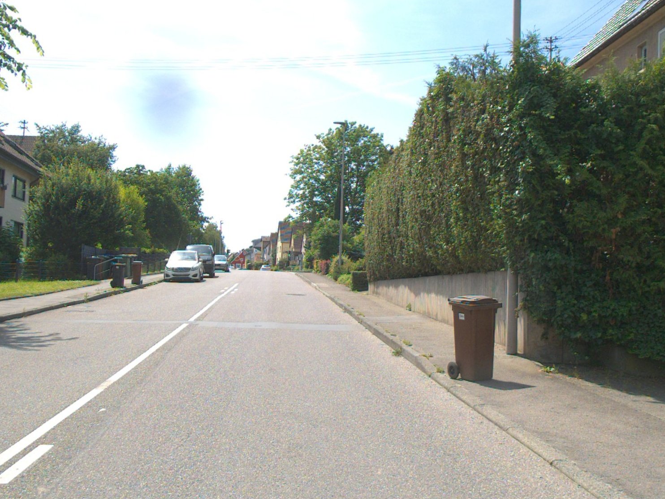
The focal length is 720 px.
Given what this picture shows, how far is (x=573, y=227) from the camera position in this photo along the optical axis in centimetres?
973

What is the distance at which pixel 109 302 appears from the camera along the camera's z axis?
21.2m

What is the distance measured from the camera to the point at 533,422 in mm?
6601

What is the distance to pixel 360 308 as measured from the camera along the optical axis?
18.9m

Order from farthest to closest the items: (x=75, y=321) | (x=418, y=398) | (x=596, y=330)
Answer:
(x=75, y=321) > (x=596, y=330) > (x=418, y=398)

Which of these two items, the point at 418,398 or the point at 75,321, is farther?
the point at 75,321

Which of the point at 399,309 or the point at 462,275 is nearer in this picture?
the point at 462,275

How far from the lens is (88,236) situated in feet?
123

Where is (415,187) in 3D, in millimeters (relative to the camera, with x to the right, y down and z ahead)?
(1784, -1262, 15623)

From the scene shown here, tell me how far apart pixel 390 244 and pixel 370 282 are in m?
5.71

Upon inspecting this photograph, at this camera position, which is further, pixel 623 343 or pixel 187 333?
pixel 187 333

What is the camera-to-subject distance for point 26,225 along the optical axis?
45.7 metres

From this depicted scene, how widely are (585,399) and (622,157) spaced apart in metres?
3.79

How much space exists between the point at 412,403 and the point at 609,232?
378 centimetres

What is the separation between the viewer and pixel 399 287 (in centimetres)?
2026

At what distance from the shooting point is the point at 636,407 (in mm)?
7145

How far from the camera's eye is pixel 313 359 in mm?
10538

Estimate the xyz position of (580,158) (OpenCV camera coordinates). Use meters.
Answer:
(3.47, -1.21, 10.31)

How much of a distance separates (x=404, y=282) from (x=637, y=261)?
994 cm

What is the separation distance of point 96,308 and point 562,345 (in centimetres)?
1265

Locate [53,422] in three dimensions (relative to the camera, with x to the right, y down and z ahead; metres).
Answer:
(-2.46, 1.45, 6.26)

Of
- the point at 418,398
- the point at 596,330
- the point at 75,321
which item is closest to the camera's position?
the point at 418,398

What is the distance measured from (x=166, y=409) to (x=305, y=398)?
153 cm
